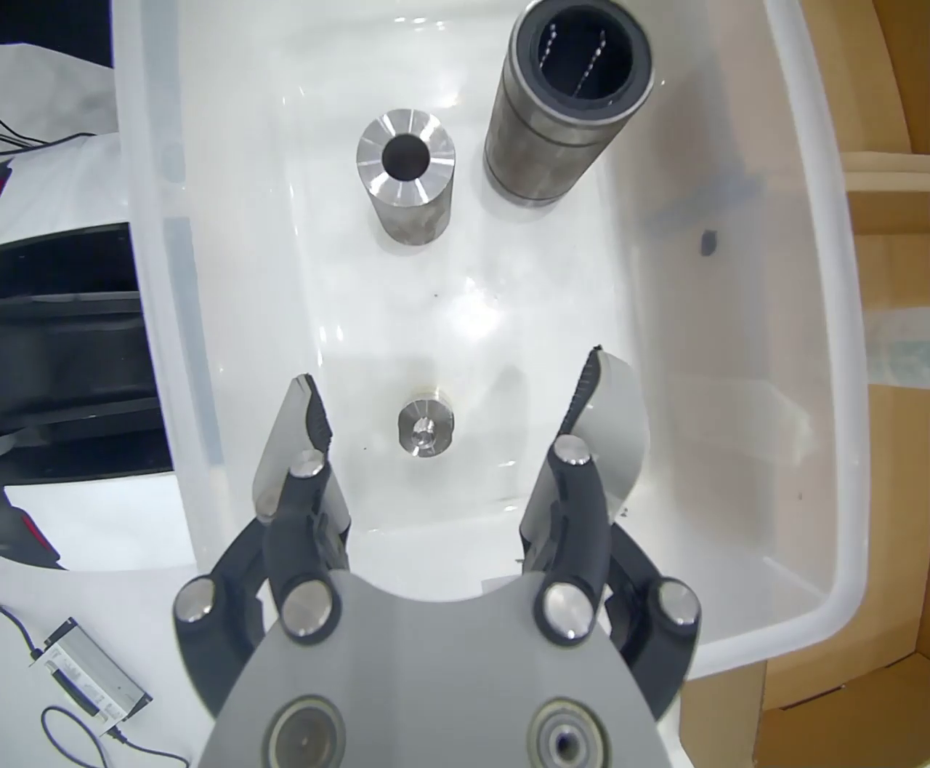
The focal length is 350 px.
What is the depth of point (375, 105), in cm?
17.5
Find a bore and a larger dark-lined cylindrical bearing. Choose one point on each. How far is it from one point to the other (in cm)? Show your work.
Bore: pixel (406, 156), depth ≈ 13.5 cm
Larger dark-lined cylindrical bearing: pixel (565, 110), depth ≈ 11.0 cm
Offset in the image plane ≈ 5.5 cm
Depth offset = 13.5 - 11.0 = 2.5 cm
Distance = √(offset in the image plane² + depth offset²) = √(5.5² + 2.5²) = 6.0 cm
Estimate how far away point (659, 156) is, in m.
0.146
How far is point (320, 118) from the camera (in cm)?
17.5
